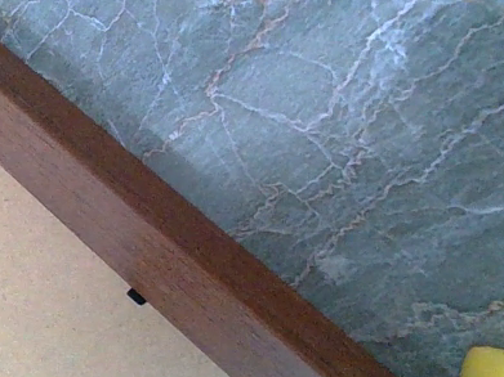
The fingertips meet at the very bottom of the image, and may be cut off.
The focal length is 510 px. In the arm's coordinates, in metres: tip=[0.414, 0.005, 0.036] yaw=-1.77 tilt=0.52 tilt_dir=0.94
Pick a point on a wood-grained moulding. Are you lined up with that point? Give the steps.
Wood-grained moulding: pixel (103, 214)
Spot straight below the gripper: (238, 358)
Gap right in the picture ≈ -0.030 m
Gap up in the picture ≈ 0.026 m
Picture right, in the arm's axes = (cos(yaw), sin(yaw)) = (cos(-1.77), sin(-1.77)) = (-0.198, -0.980)
Picture up, in the arm's axes = (-sin(yaw), cos(yaw)) = (0.980, -0.198)
Move = gap right · picture right + gap up · picture up = -0.030 · (-0.198, -0.980) + 0.026 · (0.980, -0.198) = (0.031, 0.024) m
Target = tip + move = (0.414, 0.005) + (0.031, 0.024) = (0.445, 0.029) m
Distance to move = √(0.031² + 0.024²) = 0.039 m
Lined up (within 0.02 m)? 0.039 ≥ 0.02, so no
